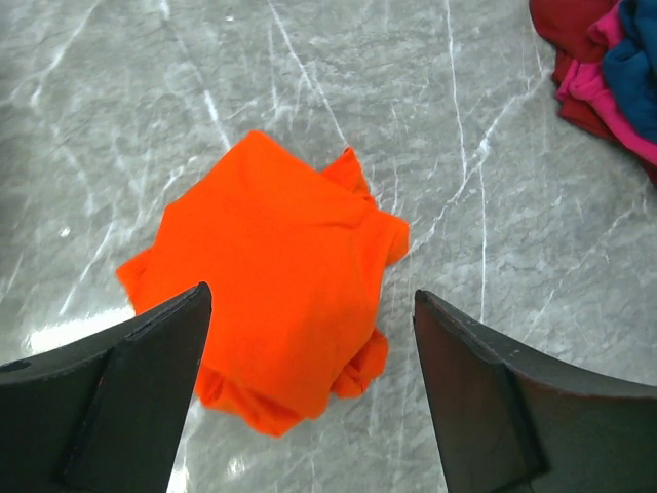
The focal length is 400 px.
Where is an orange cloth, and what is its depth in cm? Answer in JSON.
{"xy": [291, 243], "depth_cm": 29.6}
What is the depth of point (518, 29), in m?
0.47
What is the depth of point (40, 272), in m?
0.31
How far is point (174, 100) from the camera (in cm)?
36.2
